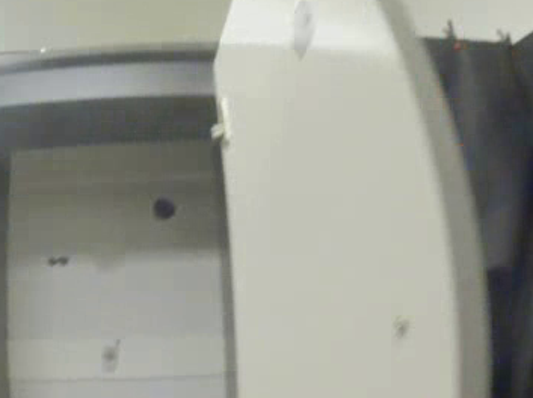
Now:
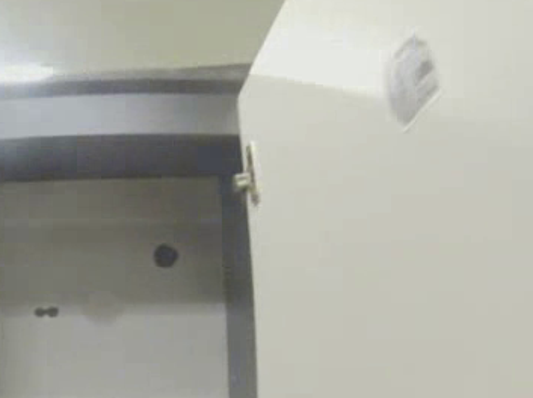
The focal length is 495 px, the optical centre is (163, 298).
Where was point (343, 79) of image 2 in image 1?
[275, 52]
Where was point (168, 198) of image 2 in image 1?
[165, 157]
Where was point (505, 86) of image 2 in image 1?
[350, 30]
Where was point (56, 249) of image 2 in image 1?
[67, 207]
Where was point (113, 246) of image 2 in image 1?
[118, 203]
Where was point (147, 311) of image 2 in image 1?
[148, 260]
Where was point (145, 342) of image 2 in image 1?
[147, 288]
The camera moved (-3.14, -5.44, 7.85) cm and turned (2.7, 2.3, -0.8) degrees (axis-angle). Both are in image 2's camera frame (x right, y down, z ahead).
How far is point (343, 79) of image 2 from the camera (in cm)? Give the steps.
In image 1: (275, 52)
Lens distortion: too large to triangulate
Estimated depth ~ 24.4 cm
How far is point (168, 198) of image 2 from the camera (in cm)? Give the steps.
In image 1: (165, 157)
Lens distortion: too large to triangulate
Estimated depth ~ 73.6 cm
